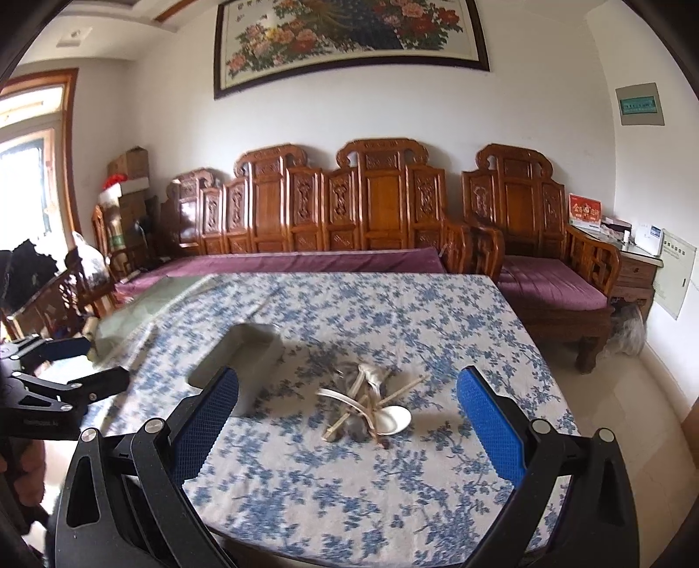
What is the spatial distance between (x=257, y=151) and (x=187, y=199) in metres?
0.687

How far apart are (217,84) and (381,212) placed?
1.516 m

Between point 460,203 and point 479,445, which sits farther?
point 460,203

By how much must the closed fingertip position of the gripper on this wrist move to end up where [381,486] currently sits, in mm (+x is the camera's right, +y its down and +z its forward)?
(41, 206, 148)

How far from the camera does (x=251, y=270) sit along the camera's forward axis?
134.1 centimetres

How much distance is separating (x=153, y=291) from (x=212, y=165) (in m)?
1.152

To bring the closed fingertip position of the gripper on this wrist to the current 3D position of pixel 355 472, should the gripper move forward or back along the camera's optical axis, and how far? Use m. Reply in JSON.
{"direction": "forward", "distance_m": 0.171}

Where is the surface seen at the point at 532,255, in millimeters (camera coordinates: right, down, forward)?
(1075, -232, 1294)

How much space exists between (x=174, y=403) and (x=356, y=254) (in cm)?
116.0

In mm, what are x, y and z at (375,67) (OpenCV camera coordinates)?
(161, -1340, 1157)

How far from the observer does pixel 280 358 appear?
20.77 inches

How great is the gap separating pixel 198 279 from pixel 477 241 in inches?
47.38

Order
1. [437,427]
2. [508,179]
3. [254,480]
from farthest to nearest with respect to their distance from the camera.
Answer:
[508,179] → [437,427] → [254,480]

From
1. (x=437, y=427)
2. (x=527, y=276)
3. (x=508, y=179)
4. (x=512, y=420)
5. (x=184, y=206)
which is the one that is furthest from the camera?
(x=184, y=206)

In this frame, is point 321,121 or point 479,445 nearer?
point 479,445

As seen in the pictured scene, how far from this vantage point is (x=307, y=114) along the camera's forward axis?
1.358 meters

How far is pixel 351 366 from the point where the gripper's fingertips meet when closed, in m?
0.380

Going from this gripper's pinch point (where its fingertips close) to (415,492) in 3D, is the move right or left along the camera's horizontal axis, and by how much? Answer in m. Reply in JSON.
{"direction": "right", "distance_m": 0.083}

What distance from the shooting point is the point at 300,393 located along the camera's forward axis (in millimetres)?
438

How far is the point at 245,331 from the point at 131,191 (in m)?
1.930

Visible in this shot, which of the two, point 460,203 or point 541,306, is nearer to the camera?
point 541,306

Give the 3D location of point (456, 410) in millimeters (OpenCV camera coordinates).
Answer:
(172, 183, 376)

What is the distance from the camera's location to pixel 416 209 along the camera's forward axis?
1.403 m

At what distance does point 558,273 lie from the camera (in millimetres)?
1025

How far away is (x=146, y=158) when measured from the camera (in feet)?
5.280

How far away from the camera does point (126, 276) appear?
1426 mm

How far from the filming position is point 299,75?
1.242 m
